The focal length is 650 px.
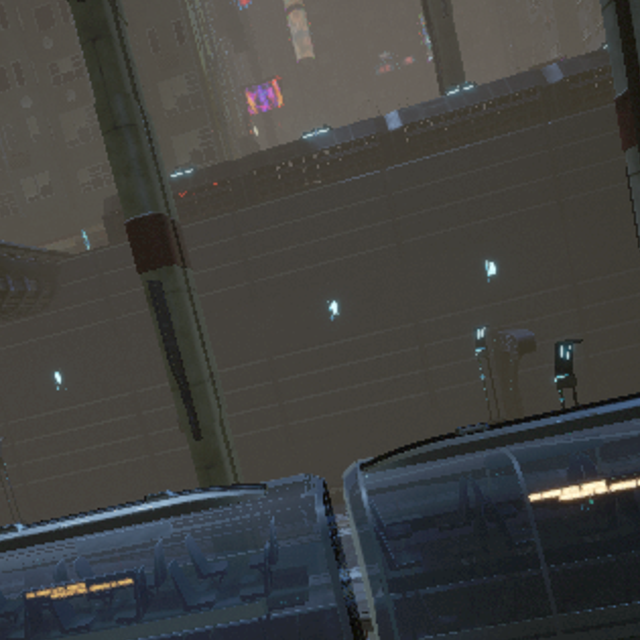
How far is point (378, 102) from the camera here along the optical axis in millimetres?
85366

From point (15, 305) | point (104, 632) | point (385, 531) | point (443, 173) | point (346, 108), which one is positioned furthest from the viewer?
point (346, 108)

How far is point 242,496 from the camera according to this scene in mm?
10019

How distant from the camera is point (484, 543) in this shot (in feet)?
31.0

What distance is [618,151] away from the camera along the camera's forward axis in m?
26.4

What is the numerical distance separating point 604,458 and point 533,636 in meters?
15.4

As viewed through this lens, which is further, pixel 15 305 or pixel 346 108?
pixel 346 108

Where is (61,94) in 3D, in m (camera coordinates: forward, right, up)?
(37.72, -14.92, 12.61)

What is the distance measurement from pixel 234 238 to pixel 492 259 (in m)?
10.1

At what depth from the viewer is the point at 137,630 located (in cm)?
923

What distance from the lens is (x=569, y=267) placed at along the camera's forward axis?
26.9 m

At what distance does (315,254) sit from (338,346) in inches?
147

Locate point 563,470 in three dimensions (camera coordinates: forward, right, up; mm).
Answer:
(23077, 8251, -5344)

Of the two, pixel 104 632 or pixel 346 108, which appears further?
pixel 346 108

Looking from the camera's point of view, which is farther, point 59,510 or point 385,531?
point 59,510

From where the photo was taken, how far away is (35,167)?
119ft

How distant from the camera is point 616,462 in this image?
74.8 feet

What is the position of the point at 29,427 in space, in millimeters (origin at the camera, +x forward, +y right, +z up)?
(26721, -12763, -4733)

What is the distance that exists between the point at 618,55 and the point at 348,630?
12694mm

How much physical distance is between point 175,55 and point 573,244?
2354 cm

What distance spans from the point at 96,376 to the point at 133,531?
16736mm

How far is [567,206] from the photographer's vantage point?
26466mm

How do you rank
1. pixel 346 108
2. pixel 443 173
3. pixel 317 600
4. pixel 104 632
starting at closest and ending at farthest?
pixel 104 632 < pixel 317 600 < pixel 443 173 < pixel 346 108
